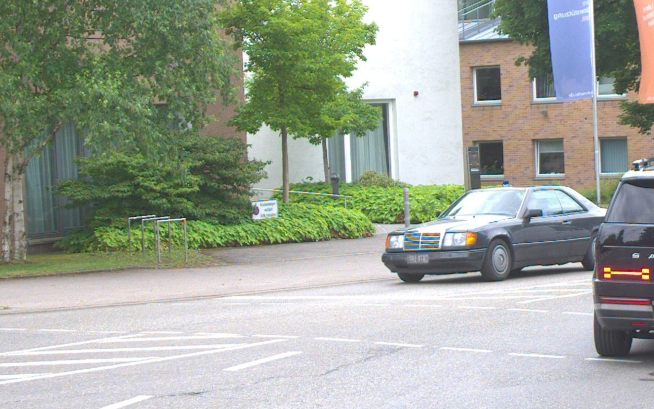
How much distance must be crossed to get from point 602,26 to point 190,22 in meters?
19.3

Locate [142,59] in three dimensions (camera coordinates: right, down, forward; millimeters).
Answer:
(-3099, -2408, 31872)

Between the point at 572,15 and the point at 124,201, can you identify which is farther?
the point at 572,15

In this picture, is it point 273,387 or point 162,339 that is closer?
point 273,387

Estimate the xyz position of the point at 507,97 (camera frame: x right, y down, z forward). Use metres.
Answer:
(7.36, -4.34, 77.09)

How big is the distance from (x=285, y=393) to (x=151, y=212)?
848 inches

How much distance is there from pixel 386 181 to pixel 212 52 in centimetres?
1526

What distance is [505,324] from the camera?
1967 cm

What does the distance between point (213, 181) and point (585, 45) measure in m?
14.3

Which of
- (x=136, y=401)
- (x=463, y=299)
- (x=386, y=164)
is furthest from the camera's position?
(x=386, y=164)

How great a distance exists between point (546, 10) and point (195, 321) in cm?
3093

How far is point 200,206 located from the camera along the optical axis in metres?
35.9

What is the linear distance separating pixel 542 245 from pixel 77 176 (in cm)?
1311

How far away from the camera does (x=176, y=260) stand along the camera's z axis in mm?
32146

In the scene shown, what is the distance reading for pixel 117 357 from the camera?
16696 mm

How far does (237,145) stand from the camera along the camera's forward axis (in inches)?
1465

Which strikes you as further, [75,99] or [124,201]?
[124,201]

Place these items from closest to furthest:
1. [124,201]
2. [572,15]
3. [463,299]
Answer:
1. [463,299]
2. [124,201]
3. [572,15]

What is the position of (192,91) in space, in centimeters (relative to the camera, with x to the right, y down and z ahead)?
(-228, -191, 3220)

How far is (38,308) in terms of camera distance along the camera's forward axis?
23528 mm

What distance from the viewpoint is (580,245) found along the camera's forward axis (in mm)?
28219

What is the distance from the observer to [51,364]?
53.0ft

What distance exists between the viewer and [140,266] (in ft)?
99.5
